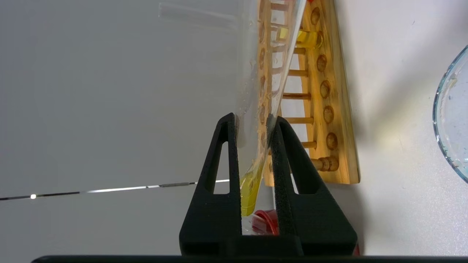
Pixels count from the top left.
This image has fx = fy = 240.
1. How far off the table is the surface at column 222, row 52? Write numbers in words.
Three inches
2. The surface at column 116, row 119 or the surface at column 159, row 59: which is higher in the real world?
The surface at column 116, row 119
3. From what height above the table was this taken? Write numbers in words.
Seven inches
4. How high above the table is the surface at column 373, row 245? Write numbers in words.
Zero inches
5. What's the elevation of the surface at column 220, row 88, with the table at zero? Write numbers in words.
Three inches
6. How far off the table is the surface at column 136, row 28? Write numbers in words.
Nine inches
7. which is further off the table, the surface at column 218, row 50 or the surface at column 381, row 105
The surface at column 218, row 50
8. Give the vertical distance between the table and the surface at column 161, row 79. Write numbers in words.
Eight inches
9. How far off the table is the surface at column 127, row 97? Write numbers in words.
Ten inches
